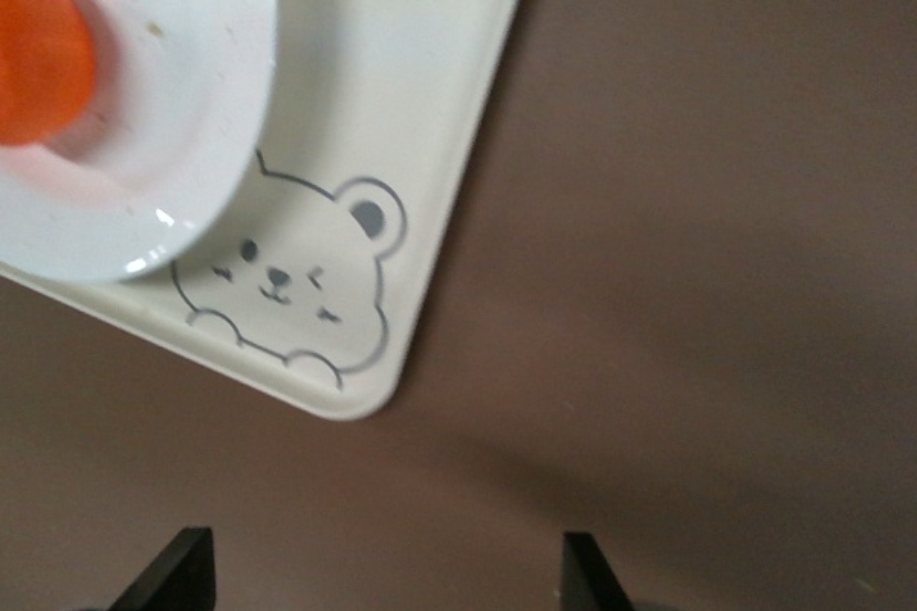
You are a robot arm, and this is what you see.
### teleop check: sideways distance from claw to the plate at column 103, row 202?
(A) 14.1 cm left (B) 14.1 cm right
(A)

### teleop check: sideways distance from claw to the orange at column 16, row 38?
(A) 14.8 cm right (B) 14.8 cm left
(B)

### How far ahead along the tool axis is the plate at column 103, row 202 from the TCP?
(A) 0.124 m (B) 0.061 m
(A)

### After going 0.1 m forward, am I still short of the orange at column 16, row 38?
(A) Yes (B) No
(B)

